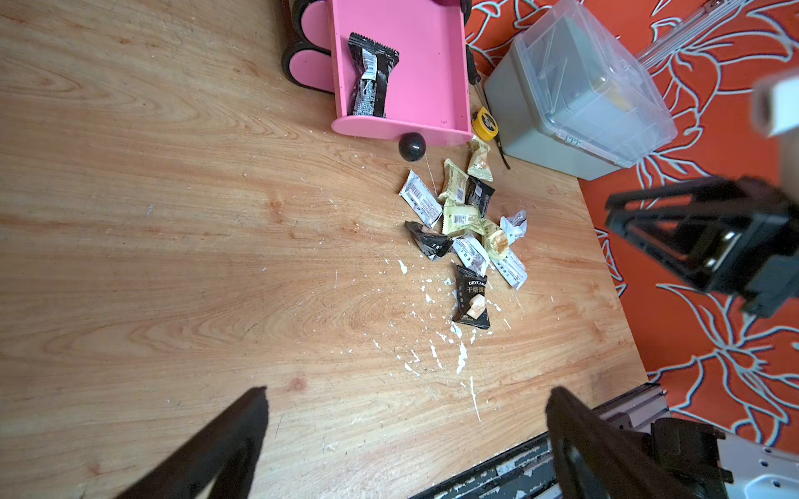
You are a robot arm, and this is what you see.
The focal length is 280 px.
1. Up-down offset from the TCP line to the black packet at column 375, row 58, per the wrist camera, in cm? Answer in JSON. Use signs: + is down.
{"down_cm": -11.8}
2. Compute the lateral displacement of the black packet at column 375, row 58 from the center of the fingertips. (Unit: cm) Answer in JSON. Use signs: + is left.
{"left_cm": 3.1}
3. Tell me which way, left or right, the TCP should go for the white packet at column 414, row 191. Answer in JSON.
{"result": "right"}
